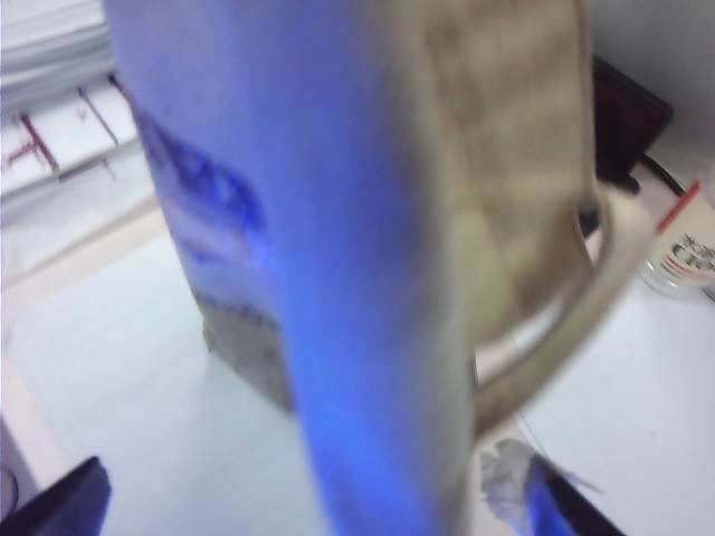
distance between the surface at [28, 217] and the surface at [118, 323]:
136 millimetres.
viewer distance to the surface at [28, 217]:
454 millimetres.
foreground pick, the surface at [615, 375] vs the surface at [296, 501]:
The surface at [296, 501].
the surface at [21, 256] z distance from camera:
443 millimetres.
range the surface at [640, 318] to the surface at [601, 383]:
75 millimetres.
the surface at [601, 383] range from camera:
413 millimetres.
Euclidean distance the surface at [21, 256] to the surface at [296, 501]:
316 millimetres.
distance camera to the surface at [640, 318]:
444 millimetres.
